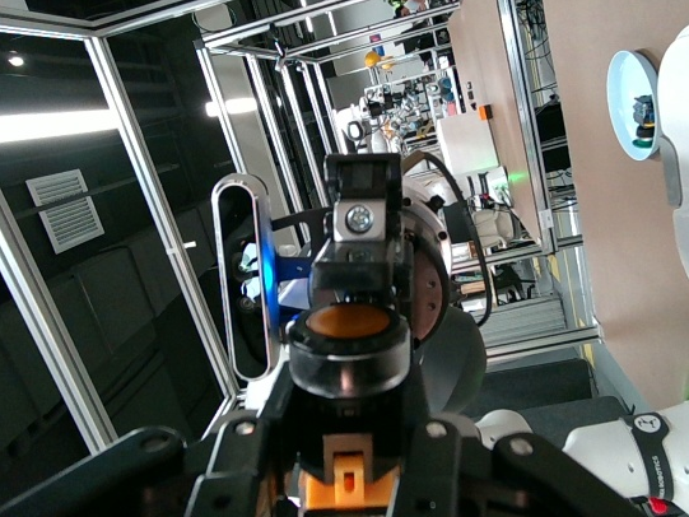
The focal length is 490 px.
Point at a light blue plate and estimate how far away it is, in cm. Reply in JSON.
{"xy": [632, 74], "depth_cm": 78.7}
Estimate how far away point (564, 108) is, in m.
1.280
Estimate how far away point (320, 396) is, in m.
0.135
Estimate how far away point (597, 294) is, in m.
1.367
